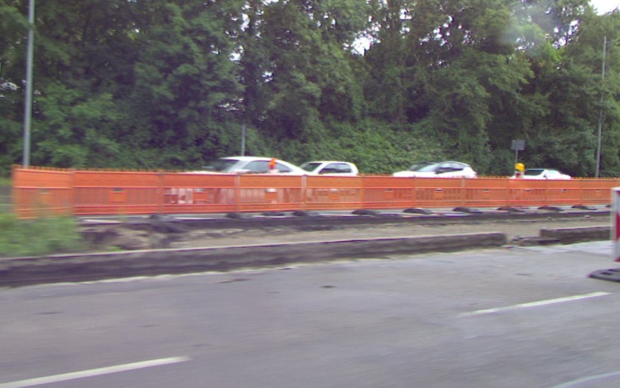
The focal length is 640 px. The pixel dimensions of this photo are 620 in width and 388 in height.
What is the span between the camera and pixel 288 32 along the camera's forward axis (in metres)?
36.5

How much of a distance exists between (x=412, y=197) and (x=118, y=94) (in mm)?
16828

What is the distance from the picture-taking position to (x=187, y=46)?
27.5 meters

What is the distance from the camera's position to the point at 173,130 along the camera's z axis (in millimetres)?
30521

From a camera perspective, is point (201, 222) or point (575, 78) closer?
point (201, 222)

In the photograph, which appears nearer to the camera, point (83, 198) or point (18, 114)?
point (83, 198)

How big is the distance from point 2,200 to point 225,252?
387 cm

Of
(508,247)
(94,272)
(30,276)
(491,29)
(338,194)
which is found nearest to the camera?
(30,276)

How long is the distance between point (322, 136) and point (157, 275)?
27.1 m

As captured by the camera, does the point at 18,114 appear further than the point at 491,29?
No

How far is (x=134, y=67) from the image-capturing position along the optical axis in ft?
90.0

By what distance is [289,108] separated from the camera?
3275 centimetres

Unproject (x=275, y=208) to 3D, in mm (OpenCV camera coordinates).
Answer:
(-934, 367, 16914)

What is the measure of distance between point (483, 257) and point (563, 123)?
38566 millimetres

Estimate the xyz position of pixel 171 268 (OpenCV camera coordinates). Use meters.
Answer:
(-2.05, 1.07, 9.24)

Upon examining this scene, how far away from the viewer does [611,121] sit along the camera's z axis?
51.4 m

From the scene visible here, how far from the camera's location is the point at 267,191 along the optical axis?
16.5 m

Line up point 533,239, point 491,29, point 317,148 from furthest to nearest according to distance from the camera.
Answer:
point 491,29 > point 317,148 > point 533,239

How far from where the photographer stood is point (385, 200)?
19.5 meters

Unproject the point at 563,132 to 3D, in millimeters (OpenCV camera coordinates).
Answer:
(16580, -4004, 45939)

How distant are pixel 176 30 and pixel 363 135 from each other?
14.5 meters

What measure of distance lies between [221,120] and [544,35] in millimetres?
24428

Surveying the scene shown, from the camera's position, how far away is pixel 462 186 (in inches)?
850
